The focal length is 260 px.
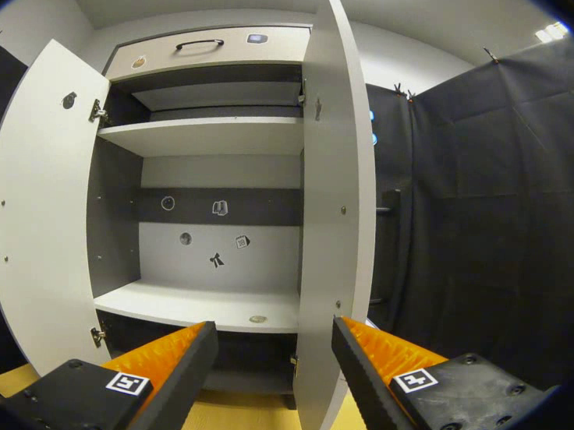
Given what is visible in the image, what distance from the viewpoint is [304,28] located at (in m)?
0.447

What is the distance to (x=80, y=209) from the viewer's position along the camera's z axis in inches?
15.23

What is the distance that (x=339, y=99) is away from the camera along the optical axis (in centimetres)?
22.3

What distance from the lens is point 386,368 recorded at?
82 mm

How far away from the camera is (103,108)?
16.29 inches

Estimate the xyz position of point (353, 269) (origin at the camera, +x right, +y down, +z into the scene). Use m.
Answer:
(0.053, 0.049, 0.189)

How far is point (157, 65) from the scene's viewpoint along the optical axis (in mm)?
411

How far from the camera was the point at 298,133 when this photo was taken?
0.522 metres

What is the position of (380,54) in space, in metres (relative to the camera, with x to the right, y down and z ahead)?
(0.662, -1.226, 1.290)

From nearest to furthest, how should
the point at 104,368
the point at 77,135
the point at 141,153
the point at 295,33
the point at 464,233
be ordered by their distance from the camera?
the point at 104,368 < the point at 77,135 < the point at 295,33 < the point at 141,153 < the point at 464,233

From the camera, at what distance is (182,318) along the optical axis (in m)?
0.443

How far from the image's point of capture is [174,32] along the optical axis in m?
0.419

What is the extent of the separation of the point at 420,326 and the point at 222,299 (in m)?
0.944

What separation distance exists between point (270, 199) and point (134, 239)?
44.6cm

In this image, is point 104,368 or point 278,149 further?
point 278,149

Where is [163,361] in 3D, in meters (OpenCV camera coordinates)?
(-0.056, 0.078, 0.087)

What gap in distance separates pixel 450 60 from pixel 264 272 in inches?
93.89

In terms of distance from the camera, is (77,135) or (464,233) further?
(464,233)

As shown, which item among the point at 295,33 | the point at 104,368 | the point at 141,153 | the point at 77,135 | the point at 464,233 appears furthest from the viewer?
the point at 464,233

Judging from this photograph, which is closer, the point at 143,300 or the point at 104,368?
the point at 104,368

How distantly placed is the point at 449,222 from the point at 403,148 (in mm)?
465

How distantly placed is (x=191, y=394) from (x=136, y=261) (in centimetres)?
73.4

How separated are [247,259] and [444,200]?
873 mm
